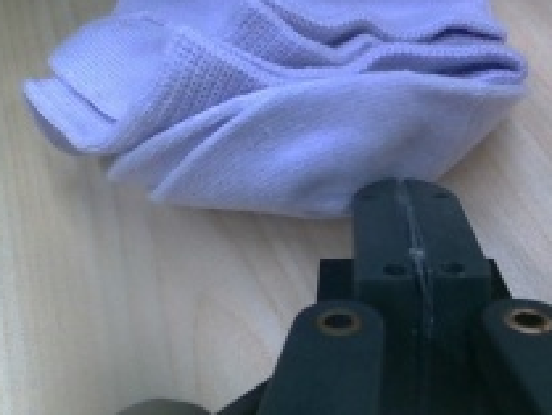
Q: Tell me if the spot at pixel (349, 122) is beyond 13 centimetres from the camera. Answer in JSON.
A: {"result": false}
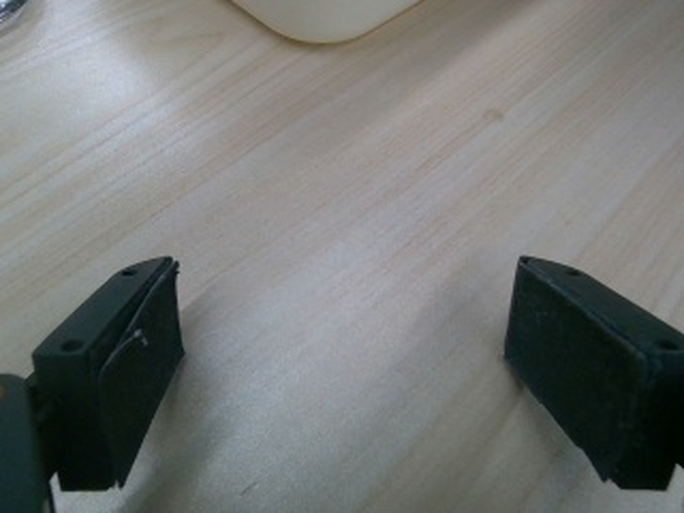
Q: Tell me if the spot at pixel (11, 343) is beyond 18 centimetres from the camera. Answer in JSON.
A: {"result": false}
